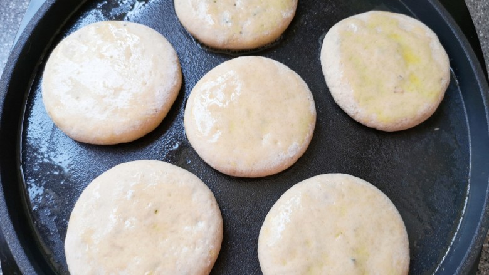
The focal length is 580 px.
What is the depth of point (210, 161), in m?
0.378
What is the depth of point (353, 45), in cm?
40.5
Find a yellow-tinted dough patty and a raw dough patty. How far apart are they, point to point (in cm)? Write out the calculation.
Yellow-tinted dough patty: at (250, 116), depth ≈ 38.3 cm
Raw dough patty: at (111, 83), depth ≈ 38.6 cm
Difference across the image ≈ 9.5 cm
Depth difference = 38.6 − 38.3 = 0.3 cm
Straight-line distance = √(difference across the image² + depth difference²) = √(9.5² + 0.3²) = 9.5 cm
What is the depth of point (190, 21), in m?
0.404
